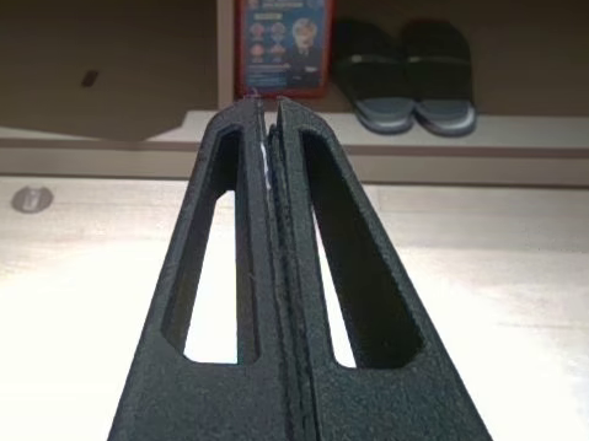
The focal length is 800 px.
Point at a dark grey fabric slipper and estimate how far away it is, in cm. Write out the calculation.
Location: (367, 57)
Opposite edges: (339, 85), (404, 66)
Apparent size = sqrt((404 - 339)^2 + (85 - 66)^2) = 68 px
Real size ≈ 10.5 cm
Distance from the camera = focal length * real size / apparent size = 800 * 10.5 / 68 = 123.5 cm
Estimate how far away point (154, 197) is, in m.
1.16
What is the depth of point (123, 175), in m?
1.18
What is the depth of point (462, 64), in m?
1.21
